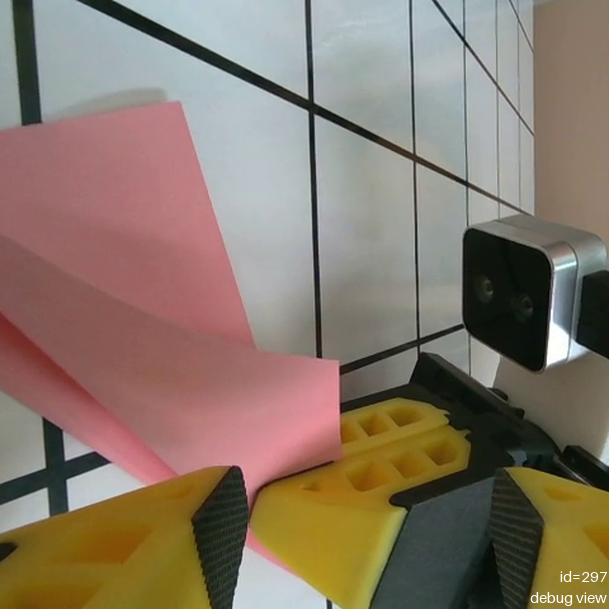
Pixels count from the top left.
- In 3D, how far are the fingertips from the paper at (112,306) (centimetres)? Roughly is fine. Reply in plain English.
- That's about 7 cm.
